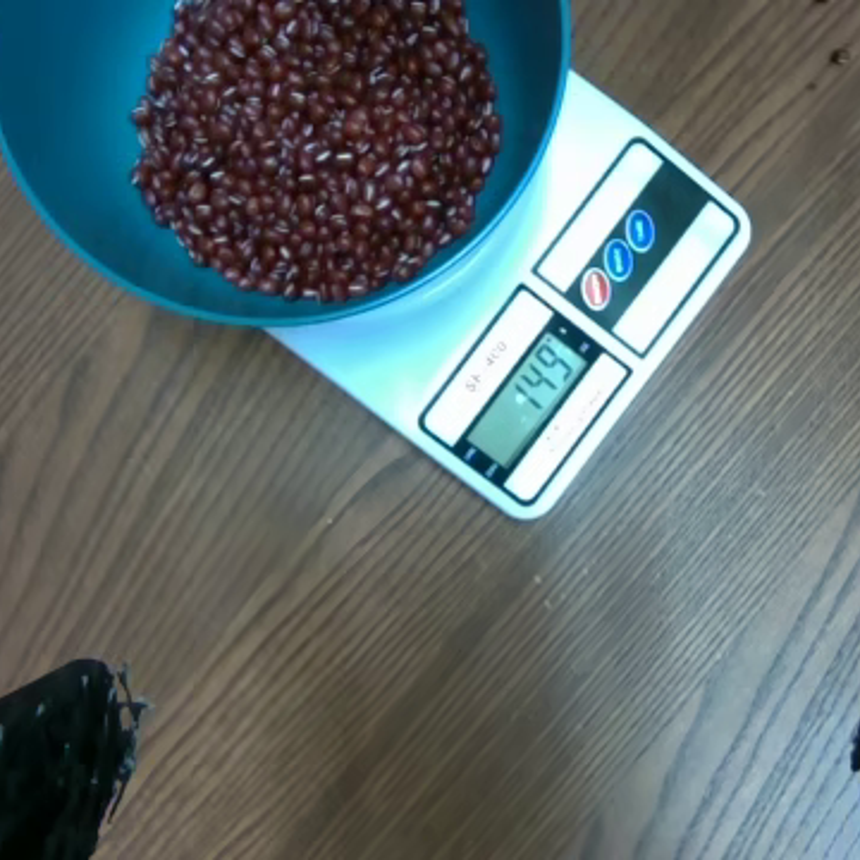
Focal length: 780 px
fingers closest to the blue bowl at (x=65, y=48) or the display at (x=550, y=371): the display
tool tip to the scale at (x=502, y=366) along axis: 209 millimetres
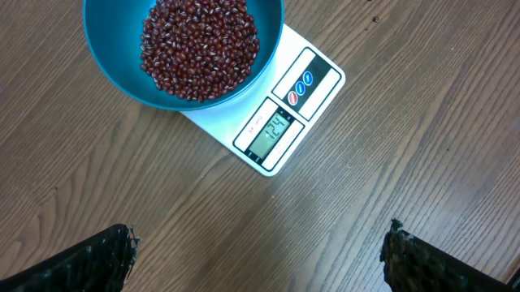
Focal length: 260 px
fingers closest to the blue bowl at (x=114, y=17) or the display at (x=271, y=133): the display
